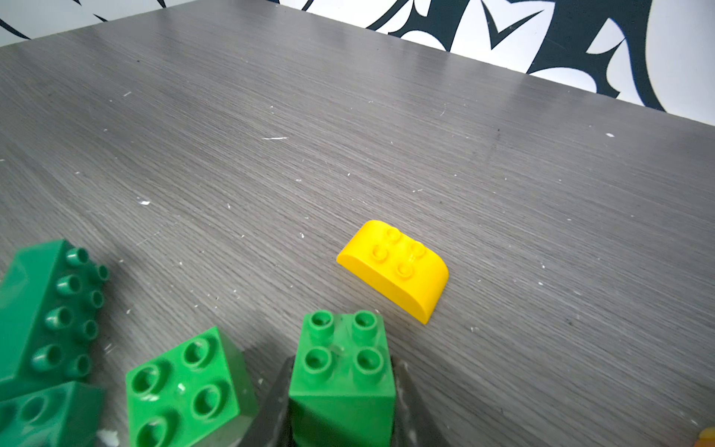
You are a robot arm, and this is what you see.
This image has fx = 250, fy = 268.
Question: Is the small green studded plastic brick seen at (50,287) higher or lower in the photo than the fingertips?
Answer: The small green studded plastic brick seen at (50,287) is higher in the photo.

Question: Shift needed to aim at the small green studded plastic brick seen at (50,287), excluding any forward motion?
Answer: 13.4 cm to the left and 1.4 cm up should do it.

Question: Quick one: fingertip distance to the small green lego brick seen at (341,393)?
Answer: 2.7 cm.

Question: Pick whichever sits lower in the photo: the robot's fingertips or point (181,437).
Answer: In the photo, point (181,437) appears lower than the robot's fingertips.

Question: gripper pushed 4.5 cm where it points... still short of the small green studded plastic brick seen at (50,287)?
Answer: No

